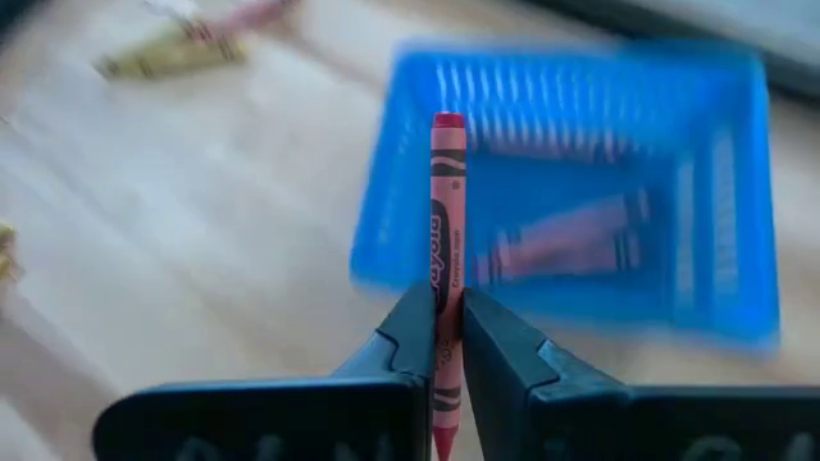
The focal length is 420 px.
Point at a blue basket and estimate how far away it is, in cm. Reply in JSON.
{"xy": [636, 117], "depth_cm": 20.0}
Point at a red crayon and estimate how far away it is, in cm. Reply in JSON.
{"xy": [449, 136], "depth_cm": 9.9}
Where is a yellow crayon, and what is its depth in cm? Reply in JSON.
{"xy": [186, 56], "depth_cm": 28.9}
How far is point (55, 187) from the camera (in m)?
0.274
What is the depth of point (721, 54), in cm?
21.9
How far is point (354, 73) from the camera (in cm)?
26.6
